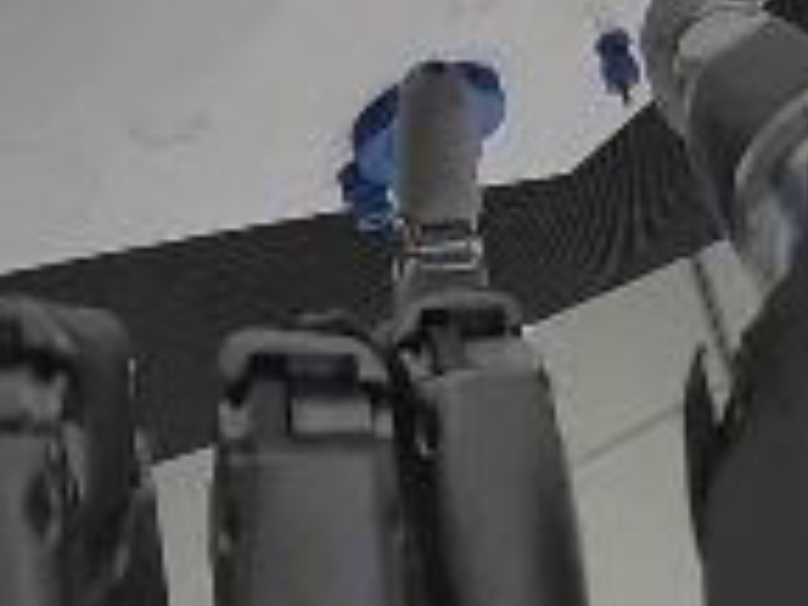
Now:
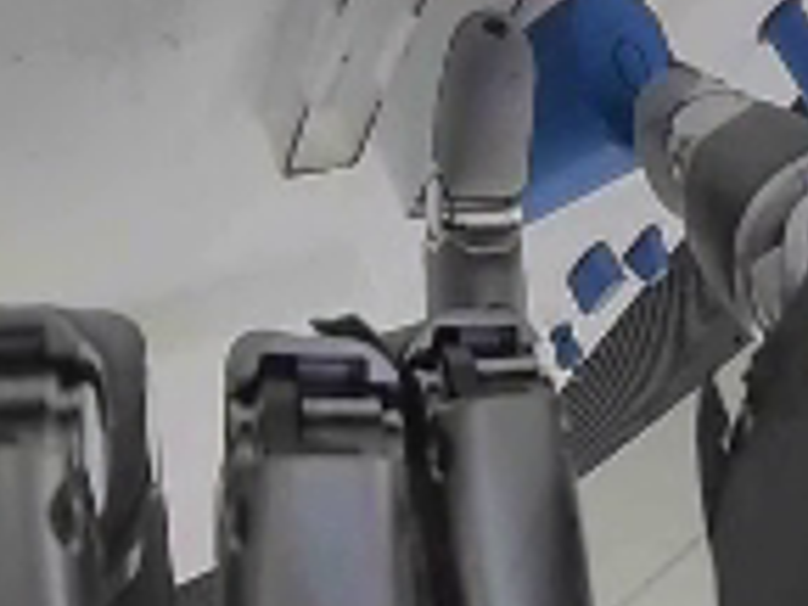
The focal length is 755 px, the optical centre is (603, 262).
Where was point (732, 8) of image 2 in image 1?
out of view
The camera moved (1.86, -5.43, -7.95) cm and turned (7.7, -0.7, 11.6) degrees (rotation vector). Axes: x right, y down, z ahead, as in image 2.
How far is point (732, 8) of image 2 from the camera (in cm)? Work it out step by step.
Match in image 1: out of view, so can't triangulate
Depth by eye ≈ 23.7 cm
